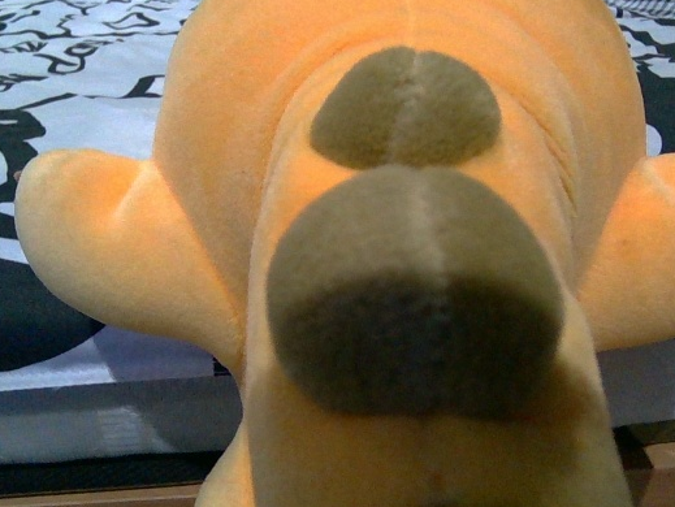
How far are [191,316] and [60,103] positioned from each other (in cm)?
29.9

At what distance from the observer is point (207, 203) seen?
103 mm

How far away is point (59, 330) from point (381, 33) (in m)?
0.151

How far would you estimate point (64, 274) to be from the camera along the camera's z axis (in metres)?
0.112

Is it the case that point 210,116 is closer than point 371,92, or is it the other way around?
point 371,92

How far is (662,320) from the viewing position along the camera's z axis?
0.106m

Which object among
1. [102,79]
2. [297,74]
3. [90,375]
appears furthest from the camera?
[102,79]

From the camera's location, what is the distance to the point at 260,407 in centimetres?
6.2

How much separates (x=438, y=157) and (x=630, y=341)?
3.05 inches

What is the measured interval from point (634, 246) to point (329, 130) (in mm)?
75

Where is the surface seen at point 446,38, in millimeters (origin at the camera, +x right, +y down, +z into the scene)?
(19, -37, 89)

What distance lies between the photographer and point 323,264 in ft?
0.180

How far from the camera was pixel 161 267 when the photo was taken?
10.7 centimetres

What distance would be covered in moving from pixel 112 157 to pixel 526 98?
0.088 metres

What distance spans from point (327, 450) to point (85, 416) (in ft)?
0.591

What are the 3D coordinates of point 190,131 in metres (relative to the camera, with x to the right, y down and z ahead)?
(-0.029, -0.024, 0.104)

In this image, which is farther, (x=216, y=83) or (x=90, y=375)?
(x=90, y=375)

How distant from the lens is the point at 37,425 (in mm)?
202

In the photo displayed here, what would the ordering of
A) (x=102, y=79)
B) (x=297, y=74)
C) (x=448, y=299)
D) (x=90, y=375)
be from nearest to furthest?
(x=448, y=299), (x=297, y=74), (x=90, y=375), (x=102, y=79)

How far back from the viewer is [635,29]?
60.9cm

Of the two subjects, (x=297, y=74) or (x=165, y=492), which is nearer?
(x=297, y=74)

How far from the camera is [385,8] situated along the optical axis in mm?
93

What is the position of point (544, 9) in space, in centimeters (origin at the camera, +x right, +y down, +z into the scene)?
(4.2, -4.9, 10.2)
